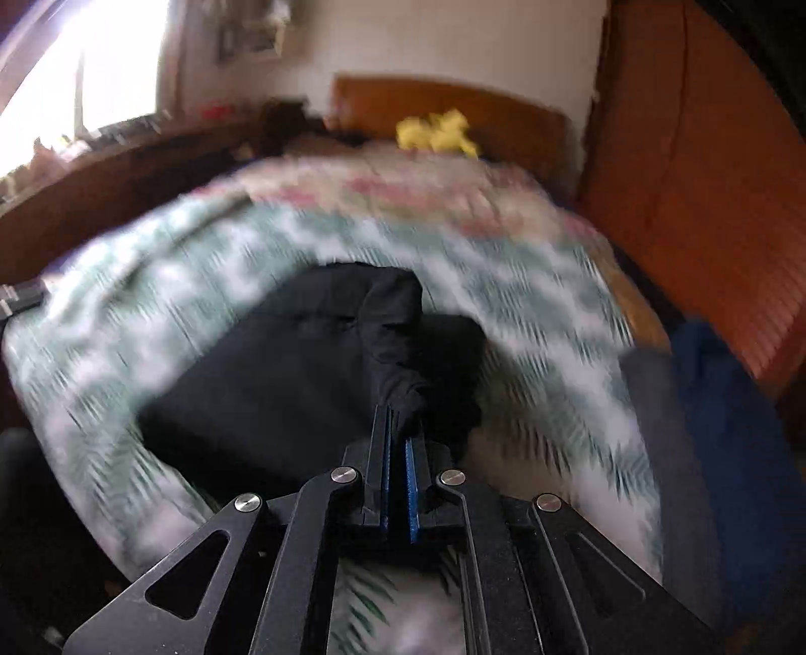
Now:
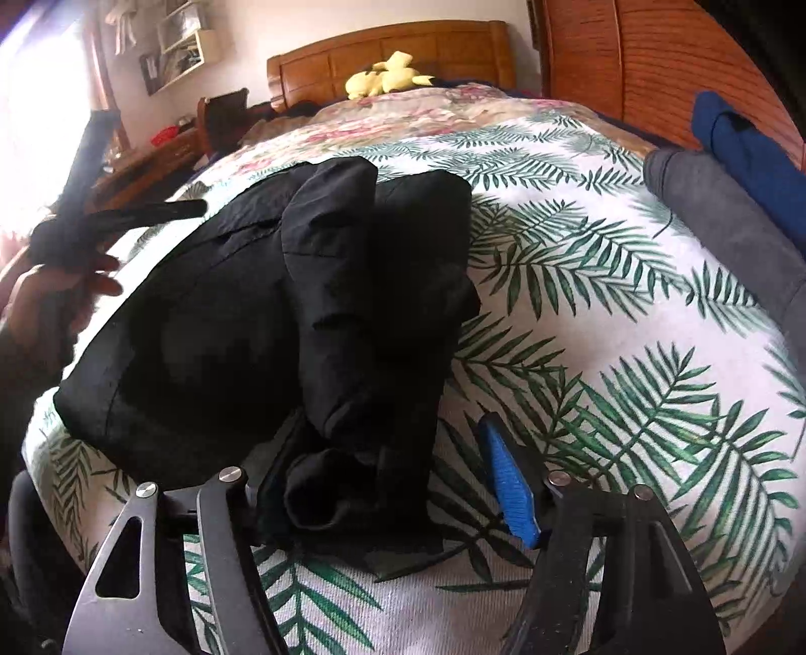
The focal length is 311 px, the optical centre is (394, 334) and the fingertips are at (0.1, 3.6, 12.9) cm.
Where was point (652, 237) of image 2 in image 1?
[604, 413]
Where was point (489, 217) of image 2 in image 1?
[493, 363]
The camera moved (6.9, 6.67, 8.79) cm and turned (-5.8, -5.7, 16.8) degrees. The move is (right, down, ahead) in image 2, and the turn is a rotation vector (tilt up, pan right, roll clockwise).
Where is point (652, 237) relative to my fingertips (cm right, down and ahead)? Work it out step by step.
Match in image 1: (604, 413)
Lens distortion: too large to triangulate
Depth ≈ 18.0 cm
Right of the camera ≈ 21.3 cm
Down from the camera ≈ -8.0 cm
Offset = (right, down, depth) - fingertips = (21.3, -8.0, 18.0) - (0.1, 3.6, 12.9) = (21.2, -11.6, 5.1) cm
Between the fingers? no
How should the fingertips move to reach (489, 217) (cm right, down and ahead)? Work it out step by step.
Match in image 1: (493, 363)
Lens distortion: too large to triangulate
Depth ≈ 26.3 cm
Right of the camera ≈ 8.8 cm
Down from the camera ≈ -10.8 cm
Offset = (right, down, depth) - fingertips = (8.8, -10.8, 26.3) - (0.1, 3.6, 12.9) = (8.7, -14.4, 13.4) cm
Between the fingers? no
